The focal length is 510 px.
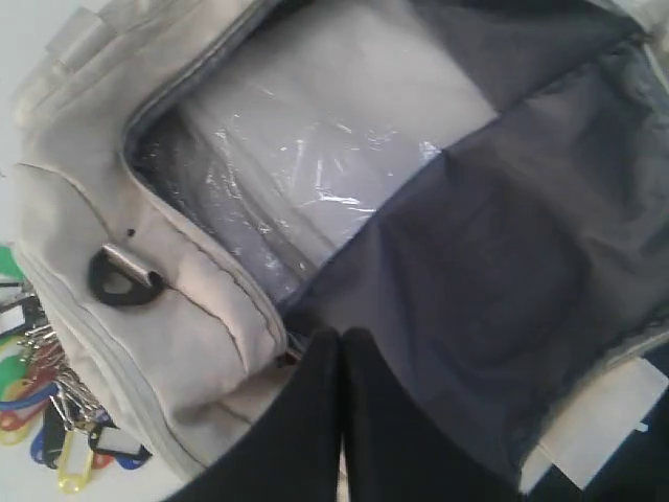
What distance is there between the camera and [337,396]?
3.49 inches

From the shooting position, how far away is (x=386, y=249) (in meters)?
0.328

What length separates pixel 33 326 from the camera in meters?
0.393

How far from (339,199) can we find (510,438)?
209mm

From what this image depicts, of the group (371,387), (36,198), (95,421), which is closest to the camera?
(371,387)

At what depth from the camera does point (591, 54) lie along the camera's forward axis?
404 millimetres

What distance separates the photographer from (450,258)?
356 millimetres

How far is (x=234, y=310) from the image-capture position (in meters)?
0.282

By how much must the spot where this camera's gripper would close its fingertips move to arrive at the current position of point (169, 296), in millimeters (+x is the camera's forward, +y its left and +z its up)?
(170, 93, -7)

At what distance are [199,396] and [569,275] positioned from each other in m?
0.278

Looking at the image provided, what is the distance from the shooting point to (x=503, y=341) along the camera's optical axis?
0.360m

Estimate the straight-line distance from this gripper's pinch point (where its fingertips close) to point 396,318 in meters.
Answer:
0.205

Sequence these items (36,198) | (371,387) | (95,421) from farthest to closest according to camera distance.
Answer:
(95,421) > (36,198) > (371,387)

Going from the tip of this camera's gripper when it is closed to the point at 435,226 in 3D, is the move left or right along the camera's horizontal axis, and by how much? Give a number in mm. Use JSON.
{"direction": "right", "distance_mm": 70}

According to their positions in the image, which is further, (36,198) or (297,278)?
(297,278)

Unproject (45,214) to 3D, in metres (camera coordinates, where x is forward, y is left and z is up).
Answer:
(0.286, 0.158, 0.007)

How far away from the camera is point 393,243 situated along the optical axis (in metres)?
0.334

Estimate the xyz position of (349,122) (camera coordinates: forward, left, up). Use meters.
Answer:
(0.432, -0.014, 0.088)

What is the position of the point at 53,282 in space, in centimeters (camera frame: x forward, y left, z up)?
(27.0, 14.5, -2.9)

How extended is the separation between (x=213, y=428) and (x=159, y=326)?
0.061 metres

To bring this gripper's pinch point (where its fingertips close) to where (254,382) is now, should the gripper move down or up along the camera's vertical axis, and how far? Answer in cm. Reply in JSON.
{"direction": "down", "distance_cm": 5.9}

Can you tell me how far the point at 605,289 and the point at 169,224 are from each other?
318 mm

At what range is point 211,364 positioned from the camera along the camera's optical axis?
0.908ft

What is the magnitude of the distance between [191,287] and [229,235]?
0.379ft

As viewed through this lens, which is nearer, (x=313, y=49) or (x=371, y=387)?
(x=371, y=387)

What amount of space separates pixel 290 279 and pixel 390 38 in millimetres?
245
